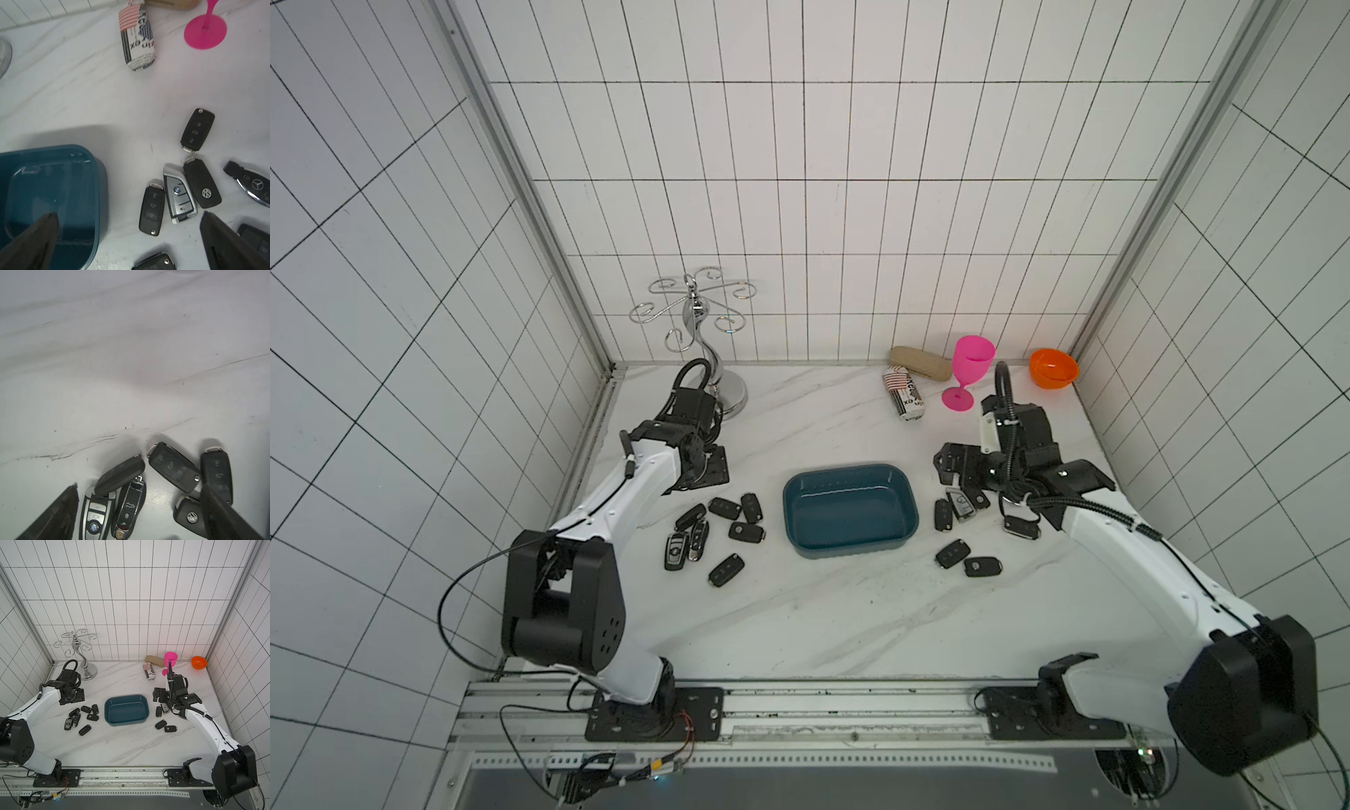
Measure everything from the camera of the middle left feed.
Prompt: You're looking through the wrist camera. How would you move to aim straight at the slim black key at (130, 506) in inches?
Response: left by 0.1 in, down by 3.8 in

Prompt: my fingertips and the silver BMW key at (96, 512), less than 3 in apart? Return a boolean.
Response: false

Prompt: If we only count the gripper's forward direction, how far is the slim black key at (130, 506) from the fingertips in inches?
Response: roughly 1.9 in

